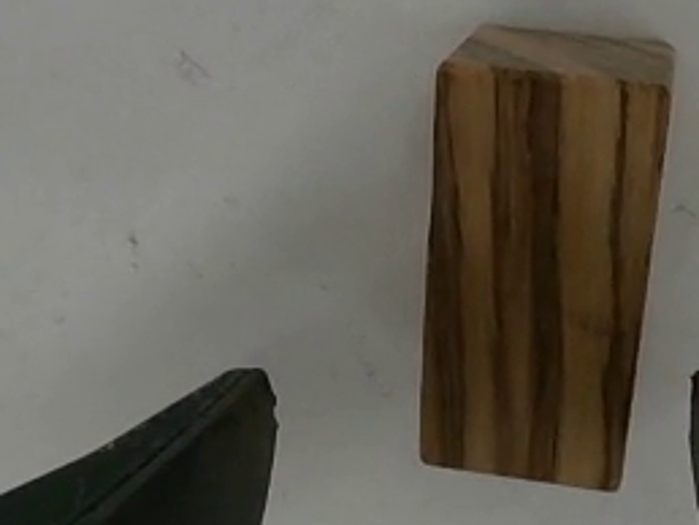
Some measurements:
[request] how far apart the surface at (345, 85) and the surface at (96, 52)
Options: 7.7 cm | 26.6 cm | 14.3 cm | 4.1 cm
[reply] 4.1 cm
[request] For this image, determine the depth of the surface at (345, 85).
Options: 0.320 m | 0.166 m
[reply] 0.166 m
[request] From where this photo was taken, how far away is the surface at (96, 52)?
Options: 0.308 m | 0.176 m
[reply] 0.176 m
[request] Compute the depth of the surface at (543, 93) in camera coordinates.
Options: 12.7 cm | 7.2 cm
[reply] 12.7 cm
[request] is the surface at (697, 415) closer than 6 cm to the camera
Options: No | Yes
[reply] No
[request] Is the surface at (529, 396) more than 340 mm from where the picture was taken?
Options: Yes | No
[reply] No
